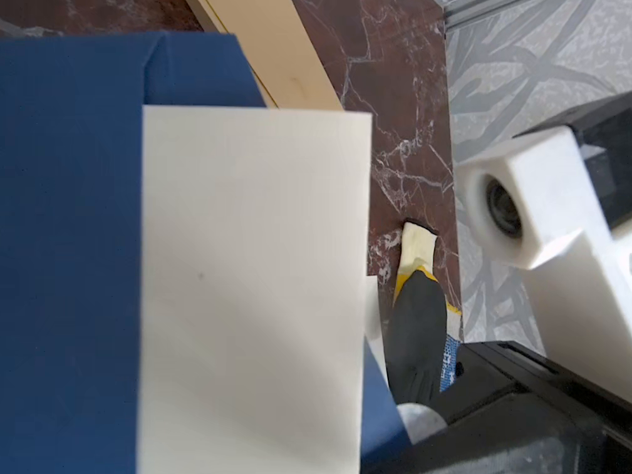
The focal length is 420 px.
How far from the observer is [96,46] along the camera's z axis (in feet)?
0.352

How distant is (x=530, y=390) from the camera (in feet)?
0.390

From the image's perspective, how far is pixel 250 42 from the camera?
14.39 inches

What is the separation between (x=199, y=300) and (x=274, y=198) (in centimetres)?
2.9

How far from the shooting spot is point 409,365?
1.533 ft

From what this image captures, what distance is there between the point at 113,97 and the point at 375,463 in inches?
4.32

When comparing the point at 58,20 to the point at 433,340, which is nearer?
the point at 58,20

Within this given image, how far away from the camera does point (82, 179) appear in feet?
0.355

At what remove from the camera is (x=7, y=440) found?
110mm

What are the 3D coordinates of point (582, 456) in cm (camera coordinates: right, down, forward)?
(7.1, 5.4, 9.9)

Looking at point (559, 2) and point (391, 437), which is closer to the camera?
point (391, 437)

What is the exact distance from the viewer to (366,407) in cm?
11.4

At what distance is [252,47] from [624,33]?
547 millimetres

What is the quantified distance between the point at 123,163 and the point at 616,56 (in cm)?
71.0

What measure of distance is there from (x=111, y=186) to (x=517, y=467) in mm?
121

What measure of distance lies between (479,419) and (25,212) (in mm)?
126

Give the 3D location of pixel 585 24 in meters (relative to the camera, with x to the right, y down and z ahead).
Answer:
(0.405, -0.296, 0.602)

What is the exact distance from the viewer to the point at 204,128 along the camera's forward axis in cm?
10.5

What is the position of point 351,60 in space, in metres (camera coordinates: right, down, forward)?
(0.042, -0.177, 0.471)

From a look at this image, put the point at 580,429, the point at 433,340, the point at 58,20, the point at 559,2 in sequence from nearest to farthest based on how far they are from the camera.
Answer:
the point at 580,429 < the point at 58,20 < the point at 433,340 < the point at 559,2

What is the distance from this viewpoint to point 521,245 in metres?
0.111

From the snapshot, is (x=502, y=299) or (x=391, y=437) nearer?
(x=391, y=437)

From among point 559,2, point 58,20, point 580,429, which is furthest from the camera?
point 559,2
